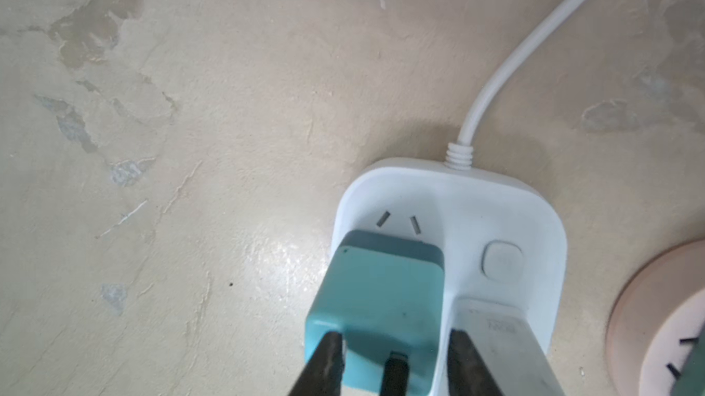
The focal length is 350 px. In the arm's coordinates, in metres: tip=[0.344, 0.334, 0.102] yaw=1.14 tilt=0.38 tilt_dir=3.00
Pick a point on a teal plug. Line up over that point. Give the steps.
Teal plug: at (379, 299)
Spot straight below the gripper: (394, 346)
Gap right in the picture ≈ -0.006 m
Gap up in the picture ≈ 0.008 m
Picture right, in the arm's axes = (cos(yaw), sin(yaw)) = (cos(1.14), sin(1.14)) = (0.418, 0.909)
Picture up, in the arm's axes = (-sin(yaw), cos(yaw)) = (-0.909, 0.418)
Move = gap right × picture right + gap up × picture up = -0.006 × (0.418, 0.909) + 0.008 × (-0.909, 0.418) = (-0.010, -0.002) m
Goal = tip + move = (0.344, 0.334) + (-0.010, -0.002) = (0.334, 0.332) m
Length of the move = √((-0.010)² + (-0.002)²) = 0.010 m
Already lined up (within 0.02 m)? 0.010 < 0.02, so yes
